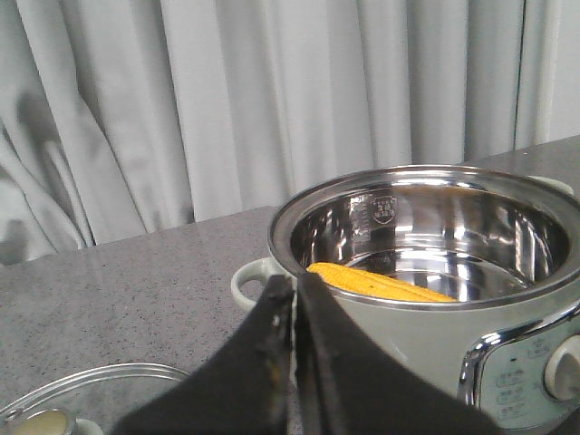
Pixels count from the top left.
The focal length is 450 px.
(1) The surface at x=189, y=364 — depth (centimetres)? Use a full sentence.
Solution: In this image, the depth of the surface at x=189, y=364 is roughly 43.7 centimetres.
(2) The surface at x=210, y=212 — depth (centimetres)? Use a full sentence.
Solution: In this image, the depth of the surface at x=210, y=212 is roughly 75.5 centimetres.
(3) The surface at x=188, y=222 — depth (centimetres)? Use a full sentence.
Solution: In this image, the depth of the surface at x=188, y=222 is roughly 75.8 centimetres.
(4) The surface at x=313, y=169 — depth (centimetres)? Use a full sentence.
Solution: In this image, the depth of the surface at x=313, y=169 is roughly 77.5 centimetres.
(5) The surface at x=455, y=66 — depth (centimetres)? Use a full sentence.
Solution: In this image, the depth of the surface at x=455, y=66 is roughly 78.9 centimetres.
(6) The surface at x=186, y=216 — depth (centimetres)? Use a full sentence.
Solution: In this image, the depth of the surface at x=186, y=216 is roughly 75.3 centimetres.
